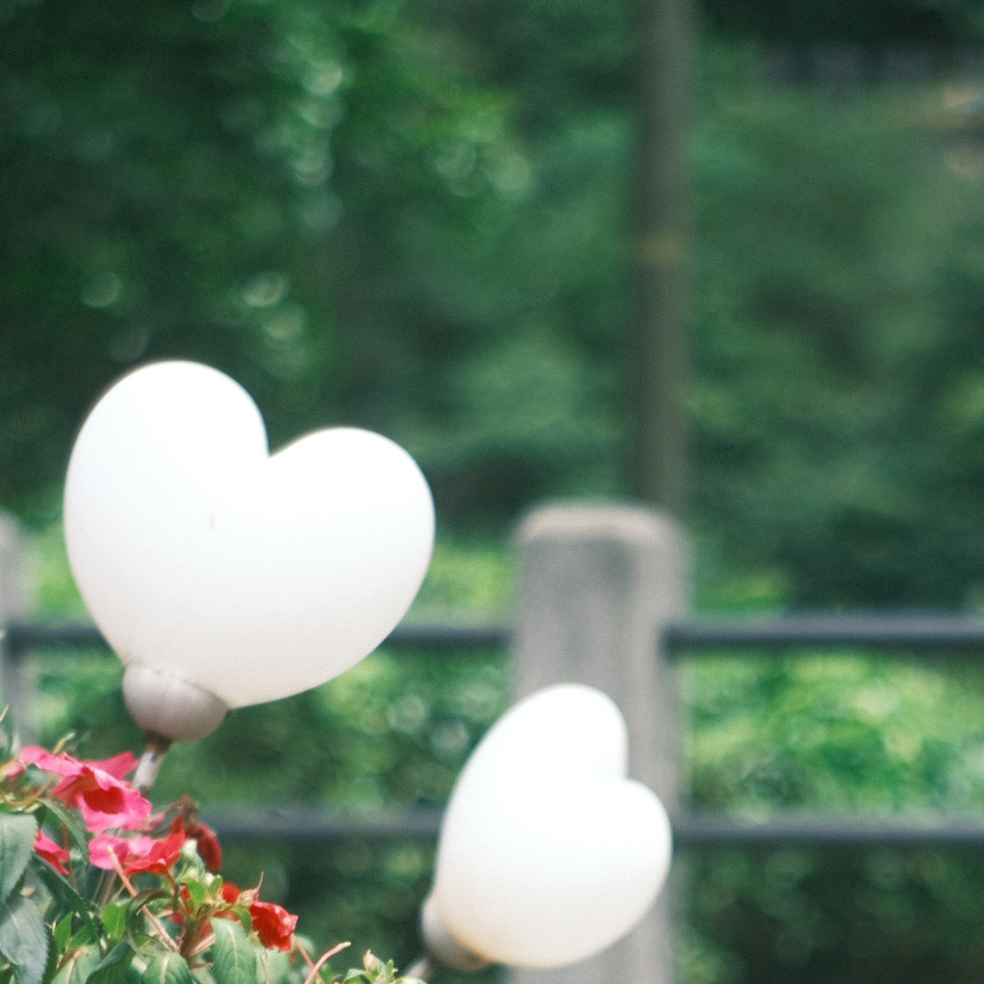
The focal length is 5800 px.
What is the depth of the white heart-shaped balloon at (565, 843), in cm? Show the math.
Edge pixels: (550, 686), (550, 967)
Actual span ≈ 30.9 cm
Apparent span = 967 - 686 = 281 px
Depth = focal length × actual span / apparent span = 5800 × 30.9 / 281 = 637.8 cm
